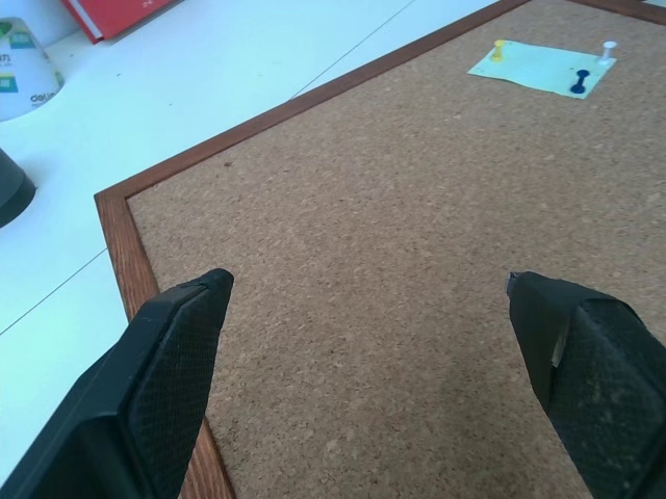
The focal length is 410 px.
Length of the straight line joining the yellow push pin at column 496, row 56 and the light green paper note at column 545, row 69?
0.035 meters.
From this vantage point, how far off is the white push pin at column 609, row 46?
0.247 meters.
